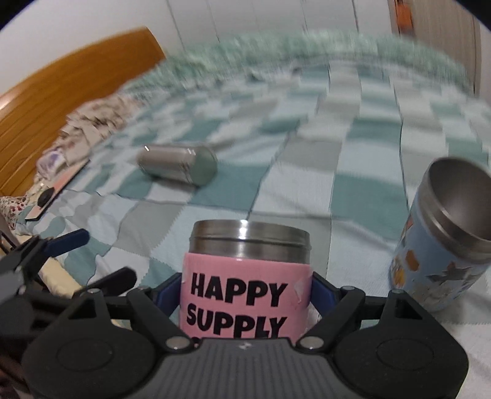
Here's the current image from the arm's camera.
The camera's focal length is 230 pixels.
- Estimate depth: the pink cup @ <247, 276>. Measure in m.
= 0.096
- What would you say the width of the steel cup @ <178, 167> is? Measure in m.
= 0.061
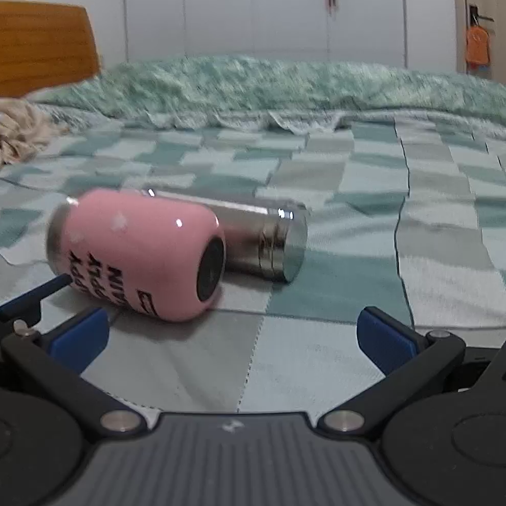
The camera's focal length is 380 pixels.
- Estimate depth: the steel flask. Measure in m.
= 0.280
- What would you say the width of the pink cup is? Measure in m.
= 0.077
